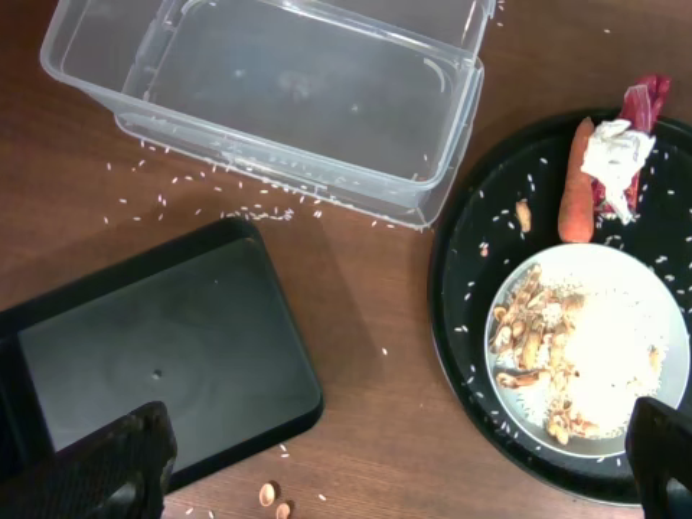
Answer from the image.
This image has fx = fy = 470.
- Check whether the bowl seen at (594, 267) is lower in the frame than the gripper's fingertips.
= no
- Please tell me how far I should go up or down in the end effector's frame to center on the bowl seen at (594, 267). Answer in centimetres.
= down by 12
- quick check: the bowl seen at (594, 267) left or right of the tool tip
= right
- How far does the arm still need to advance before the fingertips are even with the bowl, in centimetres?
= 31
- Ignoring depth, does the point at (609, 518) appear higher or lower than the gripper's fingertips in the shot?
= lower
